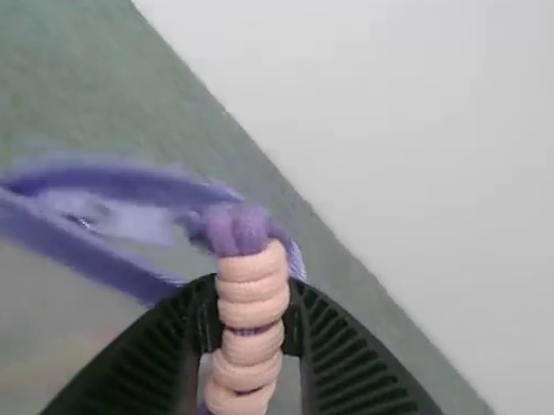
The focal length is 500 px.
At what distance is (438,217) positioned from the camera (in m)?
0.501

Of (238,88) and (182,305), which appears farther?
(238,88)

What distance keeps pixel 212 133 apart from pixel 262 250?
1.338ft

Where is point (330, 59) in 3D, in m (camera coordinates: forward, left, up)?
(0.470, -0.050, 0.138)

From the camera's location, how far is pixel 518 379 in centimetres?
54.9

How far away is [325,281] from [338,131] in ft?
0.490

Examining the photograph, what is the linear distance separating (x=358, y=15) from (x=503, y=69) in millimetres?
133

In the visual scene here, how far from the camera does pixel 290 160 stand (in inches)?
21.04

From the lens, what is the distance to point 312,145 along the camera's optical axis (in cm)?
51.7

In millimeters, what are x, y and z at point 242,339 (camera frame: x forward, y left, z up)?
(111, 8, -29)

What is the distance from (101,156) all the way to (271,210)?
17.1 cm

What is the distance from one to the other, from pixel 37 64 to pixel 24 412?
0.268 metres

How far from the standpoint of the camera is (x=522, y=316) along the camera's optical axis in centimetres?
51.4

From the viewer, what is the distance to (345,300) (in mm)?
502

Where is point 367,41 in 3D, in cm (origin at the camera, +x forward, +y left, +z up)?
(45.1, -8.2, 14.9)

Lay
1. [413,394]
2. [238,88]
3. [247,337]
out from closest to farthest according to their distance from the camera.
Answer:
[413,394], [247,337], [238,88]

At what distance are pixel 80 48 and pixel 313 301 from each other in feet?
1.358

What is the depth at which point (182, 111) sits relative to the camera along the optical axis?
493mm

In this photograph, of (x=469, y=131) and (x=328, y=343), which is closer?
(x=328, y=343)

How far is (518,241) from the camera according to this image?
1.581ft

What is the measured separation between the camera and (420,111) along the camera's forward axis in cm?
46.2

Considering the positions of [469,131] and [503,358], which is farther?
[503,358]

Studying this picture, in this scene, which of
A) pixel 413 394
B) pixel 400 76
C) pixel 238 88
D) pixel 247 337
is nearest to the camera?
pixel 413 394
